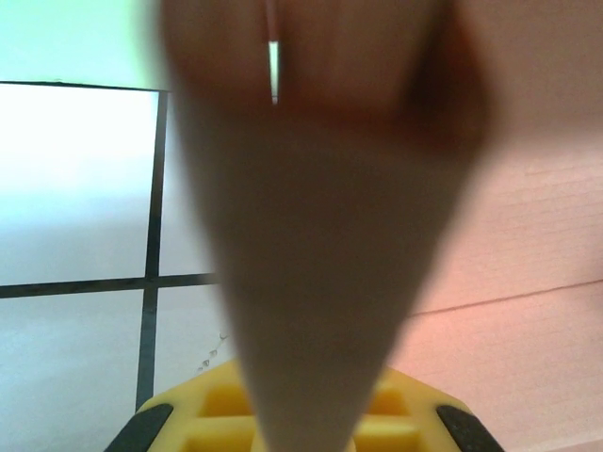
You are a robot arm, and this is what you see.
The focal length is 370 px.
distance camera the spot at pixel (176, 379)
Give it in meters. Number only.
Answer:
0.095
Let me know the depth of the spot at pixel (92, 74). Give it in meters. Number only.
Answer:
0.157
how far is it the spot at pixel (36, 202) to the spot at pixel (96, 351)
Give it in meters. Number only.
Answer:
0.058
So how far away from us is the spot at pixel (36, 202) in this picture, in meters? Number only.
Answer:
0.120
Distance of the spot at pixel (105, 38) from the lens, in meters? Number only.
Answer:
0.147
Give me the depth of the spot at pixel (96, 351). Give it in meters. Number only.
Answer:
0.095
